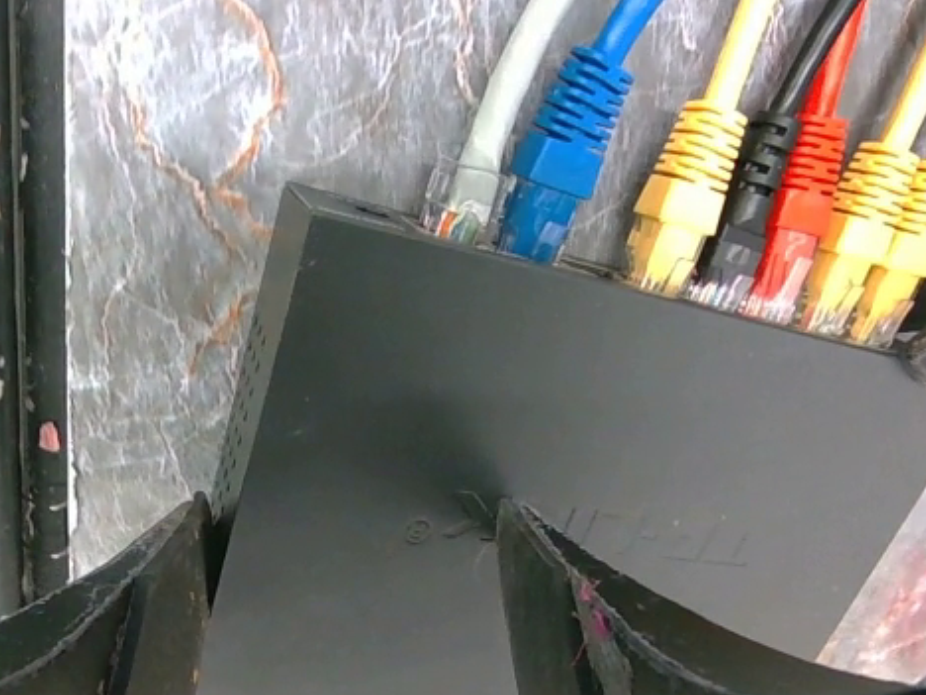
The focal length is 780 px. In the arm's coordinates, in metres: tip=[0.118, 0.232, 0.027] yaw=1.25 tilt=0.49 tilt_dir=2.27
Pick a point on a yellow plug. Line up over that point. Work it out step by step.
Yellow plug: at (683, 193)
Spot straight below the gripper: (356, 521)
Error right in the image ≈ 0.065 m
Error up in the image ≈ 0.057 m
Image right, in the arm's axes = (cos(yaw), sin(yaw)) = (cos(1.25), sin(1.25)) = (0.315, 0.949)
Image up, in the arm's axes = (-sin(yaw), cos(yaw)) = (-0.949, 0.315)
Move = error right · image right + error up · image up = 0.065 · (0.315, 0.949) + 0.057 · (-0.949, 0.315) = (-0.034, 0.080) m
Target = tip + move = (0.118, 0.232) + (-0.034, 0.080) = (0.084, 0.312) m
Length of the move = √((-0.034)² + 0.080²) = 0.087 m
Lined up already (within 0.02 m)? 0.087 ≥ 0.02, so no
